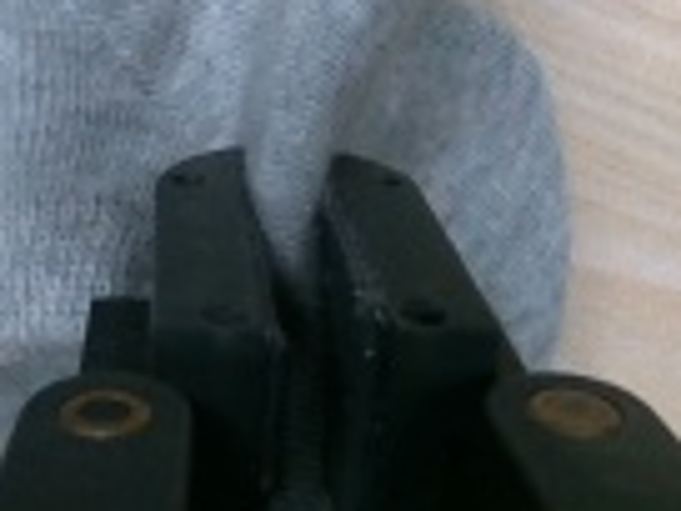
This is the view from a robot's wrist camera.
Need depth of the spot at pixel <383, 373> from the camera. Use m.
0.079 meters.
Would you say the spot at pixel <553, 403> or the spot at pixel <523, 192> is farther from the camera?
The spot at pixel <523, 192>.
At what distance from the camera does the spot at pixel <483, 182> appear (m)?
0.121 meters.
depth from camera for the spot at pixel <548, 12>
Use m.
0.137 meters.
